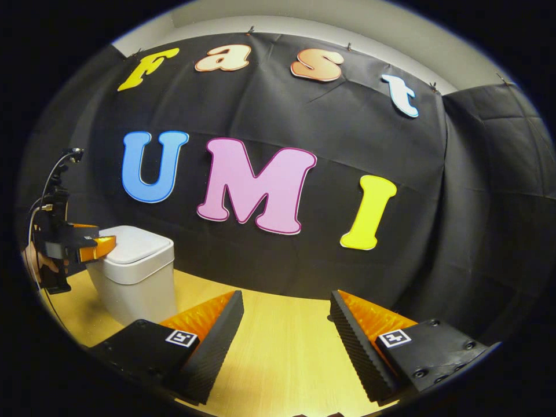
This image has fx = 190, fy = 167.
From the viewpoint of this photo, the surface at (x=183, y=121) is 0.527 metres away.
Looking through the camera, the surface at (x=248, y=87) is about 0.520 metres away.
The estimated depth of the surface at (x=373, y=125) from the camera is 0.552 metres.
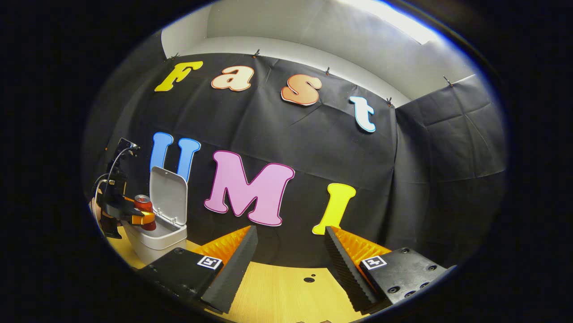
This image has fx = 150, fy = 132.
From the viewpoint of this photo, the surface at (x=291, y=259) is 0.586 metres away.
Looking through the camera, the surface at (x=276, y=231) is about 0.582 metres away.
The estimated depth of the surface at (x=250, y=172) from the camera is 0.574 metres.
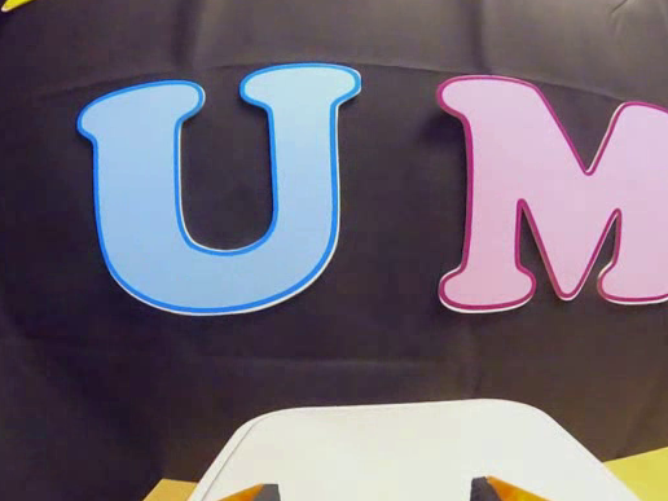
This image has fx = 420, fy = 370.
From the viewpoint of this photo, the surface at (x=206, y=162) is 0.439 metres away.
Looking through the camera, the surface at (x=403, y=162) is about 0.439 metres away.
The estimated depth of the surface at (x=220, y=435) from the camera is 0.500 metres.
